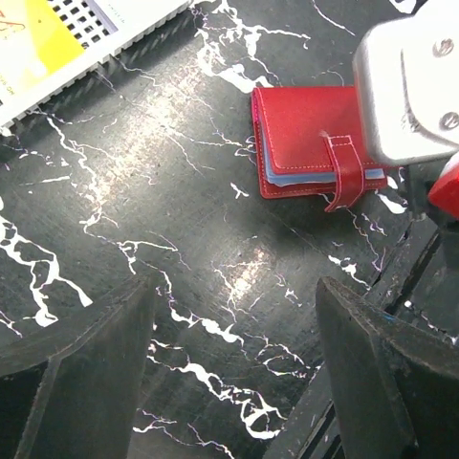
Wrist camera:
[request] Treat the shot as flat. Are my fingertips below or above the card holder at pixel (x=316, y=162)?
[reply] below
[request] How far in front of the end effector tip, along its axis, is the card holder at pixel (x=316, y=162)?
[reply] 139 millimeters
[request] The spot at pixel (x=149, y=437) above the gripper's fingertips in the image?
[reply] no
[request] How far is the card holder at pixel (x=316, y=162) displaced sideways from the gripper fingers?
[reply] right by 55 millimeters
